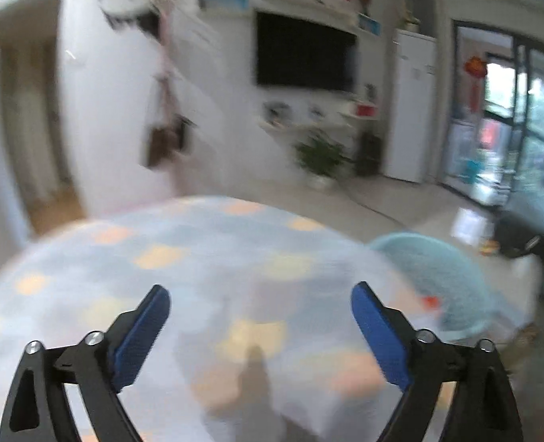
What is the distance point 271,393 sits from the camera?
0.145 metres

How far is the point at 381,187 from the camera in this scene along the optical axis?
2.338 meters

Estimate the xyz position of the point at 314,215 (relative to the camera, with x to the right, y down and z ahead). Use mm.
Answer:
(319, -45, 1830)

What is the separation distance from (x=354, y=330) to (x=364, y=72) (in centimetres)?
260.9

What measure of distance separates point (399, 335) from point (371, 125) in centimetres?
277.0

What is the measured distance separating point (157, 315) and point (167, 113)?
1.423 meters

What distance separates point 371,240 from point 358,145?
4.253ft

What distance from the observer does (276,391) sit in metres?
0.146

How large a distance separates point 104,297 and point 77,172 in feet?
5.329

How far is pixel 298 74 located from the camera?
1.700 meters

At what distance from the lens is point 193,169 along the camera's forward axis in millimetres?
1726

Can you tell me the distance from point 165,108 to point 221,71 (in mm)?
547

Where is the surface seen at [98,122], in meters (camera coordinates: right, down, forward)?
(-1.114, -0.641, 1.205)

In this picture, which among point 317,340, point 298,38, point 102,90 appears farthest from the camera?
point 298,38

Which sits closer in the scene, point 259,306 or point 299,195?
point 259,306

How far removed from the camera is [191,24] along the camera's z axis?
119.5 centimetres

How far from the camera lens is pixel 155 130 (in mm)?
1167

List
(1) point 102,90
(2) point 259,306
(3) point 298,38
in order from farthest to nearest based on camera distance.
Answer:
1. (3) point 298,38
2. (1) point 102,90
3. (2) point 259,306

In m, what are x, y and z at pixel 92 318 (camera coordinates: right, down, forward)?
(-0.174, 0.096, 0.178)

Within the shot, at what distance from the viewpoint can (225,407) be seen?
0.134 meters

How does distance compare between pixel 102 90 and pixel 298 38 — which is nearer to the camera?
pixel 102 90

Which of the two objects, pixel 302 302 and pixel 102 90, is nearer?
pixel 302 302

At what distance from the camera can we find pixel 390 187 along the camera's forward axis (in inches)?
92.42
